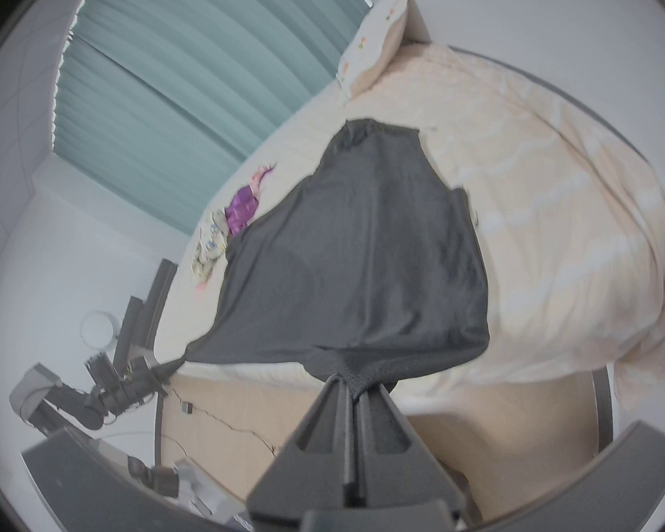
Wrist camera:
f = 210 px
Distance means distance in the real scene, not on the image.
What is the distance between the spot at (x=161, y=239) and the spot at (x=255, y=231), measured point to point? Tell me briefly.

I get 285.1 cm.

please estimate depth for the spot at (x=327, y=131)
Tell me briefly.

I'd estimate 56.5 cm.

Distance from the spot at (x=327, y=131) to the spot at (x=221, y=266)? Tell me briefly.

~56.5 cm

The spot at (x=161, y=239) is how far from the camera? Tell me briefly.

Estimated at 238.0 cm.

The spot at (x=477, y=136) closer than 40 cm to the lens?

Yes.

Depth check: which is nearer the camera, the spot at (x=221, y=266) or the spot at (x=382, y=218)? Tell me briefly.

The spot at (x=382, y=218) is closer to the camera.

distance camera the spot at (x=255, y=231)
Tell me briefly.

I'd say 53.6 cm.

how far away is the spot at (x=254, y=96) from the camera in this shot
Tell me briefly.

I'd estimate 127.1 cm.

